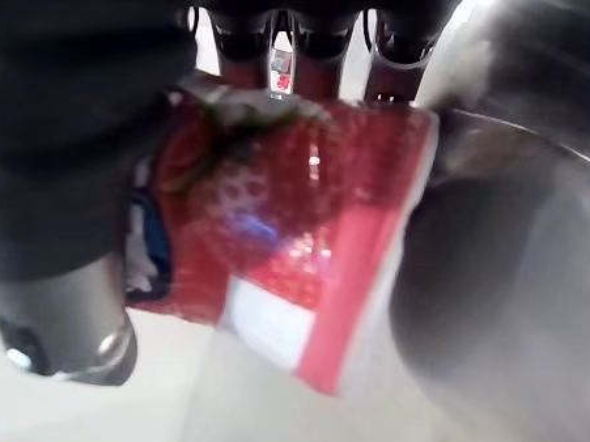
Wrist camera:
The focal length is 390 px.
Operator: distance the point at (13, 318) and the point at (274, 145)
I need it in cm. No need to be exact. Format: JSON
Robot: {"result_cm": 7}
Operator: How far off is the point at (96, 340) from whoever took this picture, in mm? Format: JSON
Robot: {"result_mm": 81}
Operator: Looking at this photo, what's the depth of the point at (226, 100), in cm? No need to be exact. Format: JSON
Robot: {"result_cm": 10}
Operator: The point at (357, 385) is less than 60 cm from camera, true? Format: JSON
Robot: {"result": true}
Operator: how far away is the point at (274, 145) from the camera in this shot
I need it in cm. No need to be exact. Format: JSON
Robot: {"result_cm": 10}
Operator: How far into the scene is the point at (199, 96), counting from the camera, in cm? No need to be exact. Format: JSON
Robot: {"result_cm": 10}
